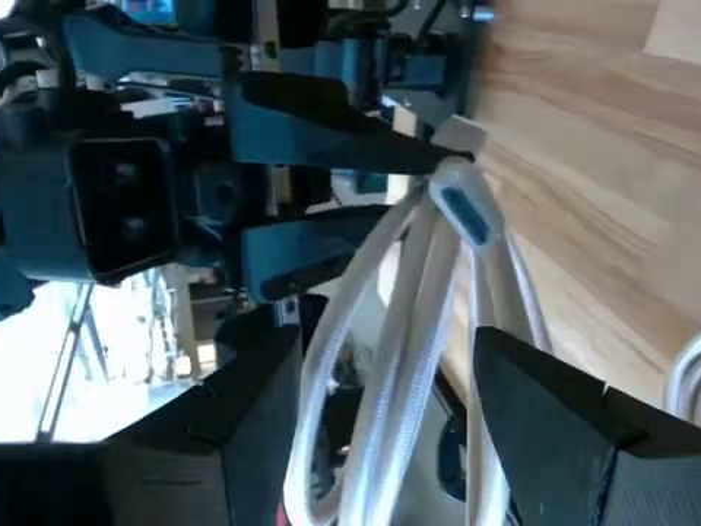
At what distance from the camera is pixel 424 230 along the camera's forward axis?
136 millimetres

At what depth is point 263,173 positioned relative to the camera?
0.617 feet

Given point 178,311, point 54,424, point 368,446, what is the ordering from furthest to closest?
point 178,311 > point 54,424 > point 368,446

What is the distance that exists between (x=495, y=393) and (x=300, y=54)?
40.2 centimetres

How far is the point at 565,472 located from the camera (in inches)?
2.73

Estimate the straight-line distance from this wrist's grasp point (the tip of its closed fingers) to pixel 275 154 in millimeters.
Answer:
87

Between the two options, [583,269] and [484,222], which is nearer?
[484,222]

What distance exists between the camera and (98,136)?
0.513 ft

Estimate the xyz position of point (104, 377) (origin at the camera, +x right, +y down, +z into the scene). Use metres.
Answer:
(-2.072, 0.966, 3.978)

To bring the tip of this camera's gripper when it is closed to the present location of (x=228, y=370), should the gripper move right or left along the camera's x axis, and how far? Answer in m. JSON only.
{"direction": "left", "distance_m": 0.032}

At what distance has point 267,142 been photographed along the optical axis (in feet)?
0.531

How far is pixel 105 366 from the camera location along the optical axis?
399.0 cm

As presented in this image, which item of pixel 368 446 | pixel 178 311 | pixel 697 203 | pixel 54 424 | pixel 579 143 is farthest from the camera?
pixel 178 311

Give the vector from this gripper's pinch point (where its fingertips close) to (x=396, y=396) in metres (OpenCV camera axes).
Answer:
(0.000, 0.013, 0.007)

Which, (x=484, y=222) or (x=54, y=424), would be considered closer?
(x=484, y=222)

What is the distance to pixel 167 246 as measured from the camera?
18.5 centimetres

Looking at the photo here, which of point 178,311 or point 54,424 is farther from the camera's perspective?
point 178,311

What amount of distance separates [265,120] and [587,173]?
0.905ft

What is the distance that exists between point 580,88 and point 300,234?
27.8 centimetres

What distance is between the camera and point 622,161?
314 mm

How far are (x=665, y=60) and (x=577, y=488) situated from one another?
11.87 inches

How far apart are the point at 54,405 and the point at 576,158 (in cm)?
432.0

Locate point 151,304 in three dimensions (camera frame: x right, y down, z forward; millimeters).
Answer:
(-1750, 366, 4163)

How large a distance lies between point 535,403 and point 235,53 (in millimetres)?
161

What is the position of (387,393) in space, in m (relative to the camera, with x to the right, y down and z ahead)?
(0.009, 0.032, 0.117)

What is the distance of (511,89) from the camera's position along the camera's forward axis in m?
0.418

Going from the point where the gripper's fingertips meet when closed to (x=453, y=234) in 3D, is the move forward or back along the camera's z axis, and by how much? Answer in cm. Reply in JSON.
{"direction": "forward", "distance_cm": 2.4}
